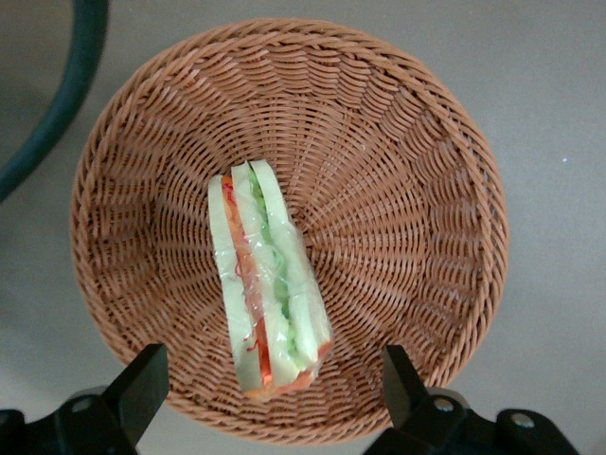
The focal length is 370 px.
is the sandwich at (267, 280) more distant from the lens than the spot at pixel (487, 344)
No.
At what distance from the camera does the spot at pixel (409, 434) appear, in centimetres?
8.7 centimetres.
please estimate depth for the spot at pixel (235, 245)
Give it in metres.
0.219 metres from the camera.
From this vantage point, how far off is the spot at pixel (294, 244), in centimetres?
Its depth is about 22.6 centimetres.
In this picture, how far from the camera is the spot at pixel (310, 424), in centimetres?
Roughly 27.7 centimetres from the viewpoint.
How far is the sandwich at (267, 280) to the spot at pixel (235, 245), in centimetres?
Around 3.0 centimetres, point to point.
